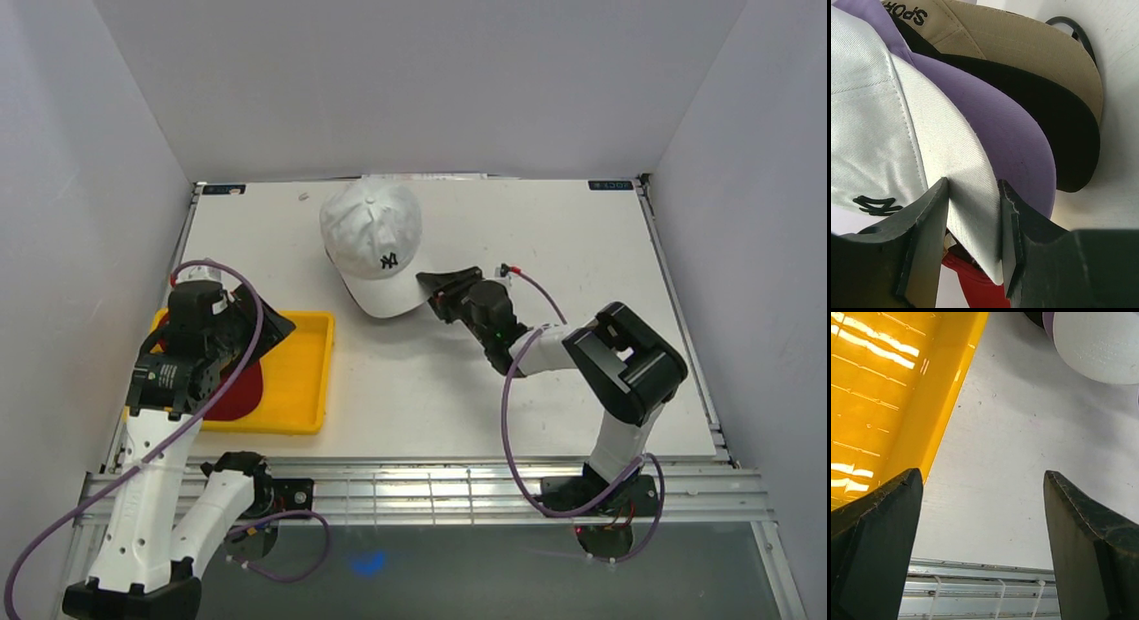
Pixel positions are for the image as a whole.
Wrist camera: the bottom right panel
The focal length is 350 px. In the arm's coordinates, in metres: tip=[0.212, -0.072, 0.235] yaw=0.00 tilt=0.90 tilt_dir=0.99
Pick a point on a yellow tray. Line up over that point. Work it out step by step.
Yellow tray: pixel (852, 401)
Where the gripper would land: (860, 425)
Error right in the image ≈ -0.006 m
Error up in the image ≈ 0.023 m
Image right, in the arm's axes = (cos(yaw), sin(yaw)) = (cos(0.00), sin(0.00)) = (1.000, 0.000)
Image up, in the arm's axes = (-sin(yaw), cos(yaw)) = (0.000, 1.000)
Move = error right * image right + error up * image up = -0.006 * (1.000, 0.000) + 0.023 * (0.000, 1.000) = (-0.006, 0.023) m
New position = tip + move = (0.212, -0.072) + (-0.006, 0.023) = (0.206, -0.049) m
Distance to move = sqrt((-0.006)^2 + 0.023^2) = 0.024 m
Already lined up (within 0.02 m)? 0.024 >= 0.02, so no
